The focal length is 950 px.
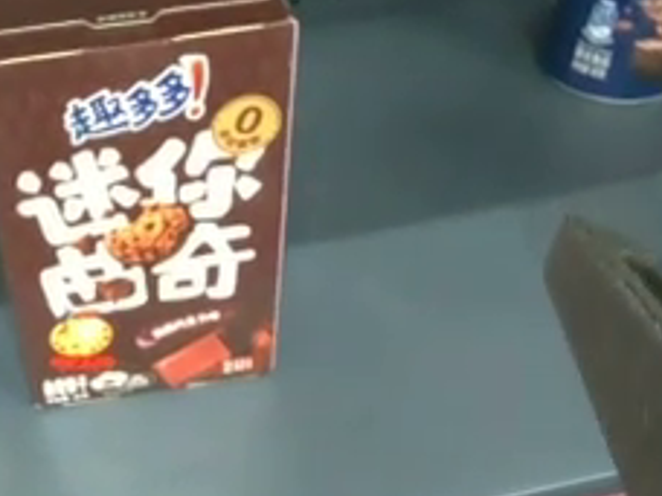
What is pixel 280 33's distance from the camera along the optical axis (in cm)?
26.4

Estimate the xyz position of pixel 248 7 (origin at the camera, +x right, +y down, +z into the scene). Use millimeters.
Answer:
(-23, -66, 267)

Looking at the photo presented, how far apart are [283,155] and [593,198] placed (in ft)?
0.667

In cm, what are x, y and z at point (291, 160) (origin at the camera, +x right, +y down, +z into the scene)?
(-2.0, -4.1, 45.9)

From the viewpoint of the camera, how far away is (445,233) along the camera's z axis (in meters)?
0.432

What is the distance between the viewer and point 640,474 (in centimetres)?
11.1

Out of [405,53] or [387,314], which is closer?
[387,314]

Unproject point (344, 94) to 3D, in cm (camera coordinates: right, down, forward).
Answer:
(0.4, -7.7, 50.0)

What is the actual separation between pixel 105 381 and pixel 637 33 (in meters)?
0.292

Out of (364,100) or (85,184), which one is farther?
(364,100)

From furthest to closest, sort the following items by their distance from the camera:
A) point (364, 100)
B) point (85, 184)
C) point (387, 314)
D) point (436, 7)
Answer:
point (436, 7) > point (364, 100) > point (387, 314) > point (85, 184)

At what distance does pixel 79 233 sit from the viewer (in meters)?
0.287

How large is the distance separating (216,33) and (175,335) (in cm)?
12.0

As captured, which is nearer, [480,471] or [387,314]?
[480,471]

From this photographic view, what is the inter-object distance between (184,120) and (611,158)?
0.859ft

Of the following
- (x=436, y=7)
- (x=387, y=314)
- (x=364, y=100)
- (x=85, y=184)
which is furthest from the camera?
(x=436, y=7)

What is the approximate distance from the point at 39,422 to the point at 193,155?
0.421ft

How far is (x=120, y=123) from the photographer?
0.865 ft

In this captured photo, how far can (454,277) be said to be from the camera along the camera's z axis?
1.356 feet

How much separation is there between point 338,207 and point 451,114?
0.089 meters

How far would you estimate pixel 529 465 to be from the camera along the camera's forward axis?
351 mm

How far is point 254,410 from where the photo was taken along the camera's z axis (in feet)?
1.167

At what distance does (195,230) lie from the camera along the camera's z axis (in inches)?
11.92
